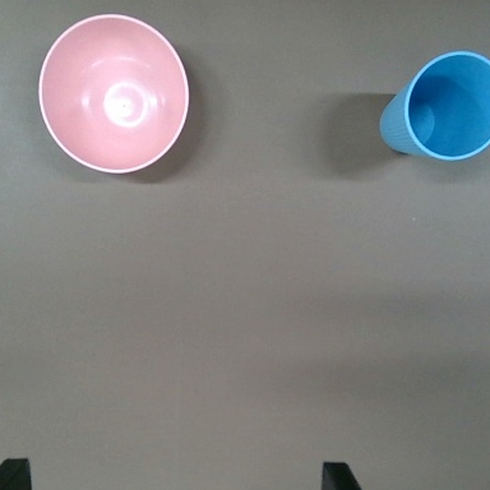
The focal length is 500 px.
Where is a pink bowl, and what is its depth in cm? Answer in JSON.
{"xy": [112, 92], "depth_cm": 48.2}
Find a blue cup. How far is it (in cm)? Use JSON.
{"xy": [449, 112], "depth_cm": 46.5}
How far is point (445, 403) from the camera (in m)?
0.55
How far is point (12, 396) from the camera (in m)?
0.56
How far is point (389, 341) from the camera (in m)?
0.54
